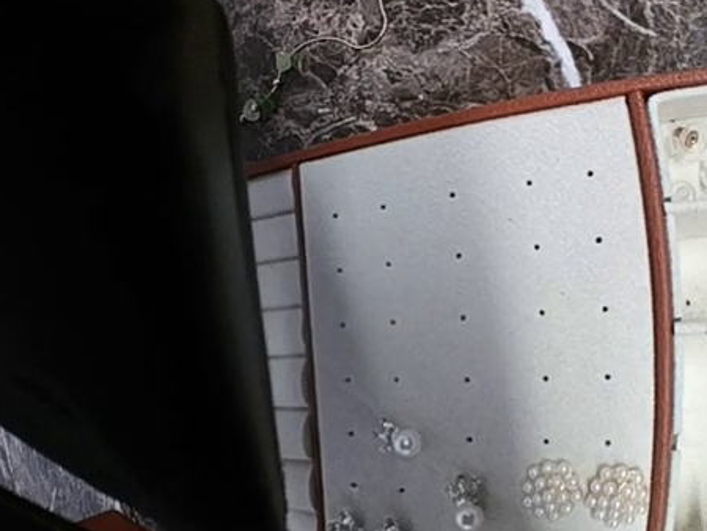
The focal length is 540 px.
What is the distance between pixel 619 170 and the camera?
105 millimetres

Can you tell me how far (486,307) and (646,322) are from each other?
37 millimetres

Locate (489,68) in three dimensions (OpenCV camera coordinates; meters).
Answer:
(0.039, -0.056, 0.144)

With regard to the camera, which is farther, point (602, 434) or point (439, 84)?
point (439, 84)

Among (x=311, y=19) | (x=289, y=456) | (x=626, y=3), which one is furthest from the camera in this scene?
(x=311, y=19)

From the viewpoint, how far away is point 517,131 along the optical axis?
0.118 meters

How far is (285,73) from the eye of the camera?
182 mm

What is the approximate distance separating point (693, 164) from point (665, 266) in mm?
32

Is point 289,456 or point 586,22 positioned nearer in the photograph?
point 586,22

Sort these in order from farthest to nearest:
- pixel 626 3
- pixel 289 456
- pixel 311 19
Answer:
pixel 311 19
pixel 289 456
pixel 626 3

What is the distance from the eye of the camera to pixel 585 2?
0.422 ft

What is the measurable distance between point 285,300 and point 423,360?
46 millimetres

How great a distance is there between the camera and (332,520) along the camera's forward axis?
13.9 centimetres

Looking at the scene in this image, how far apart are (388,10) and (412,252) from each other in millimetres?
84

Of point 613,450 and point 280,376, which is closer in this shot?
point 613,450

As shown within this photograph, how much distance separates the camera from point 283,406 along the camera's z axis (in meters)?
0.151

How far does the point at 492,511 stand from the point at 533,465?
16 mm

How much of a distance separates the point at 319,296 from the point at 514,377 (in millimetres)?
56

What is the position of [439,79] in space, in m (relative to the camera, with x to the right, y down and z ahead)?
(0.026, -0.055, 0.152)

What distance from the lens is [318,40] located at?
0.571ft

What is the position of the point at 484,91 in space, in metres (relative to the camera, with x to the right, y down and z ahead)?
(0.038, -0.049, 0.145)

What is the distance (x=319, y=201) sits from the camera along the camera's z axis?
0.477 ft

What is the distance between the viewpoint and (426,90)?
0.154 m
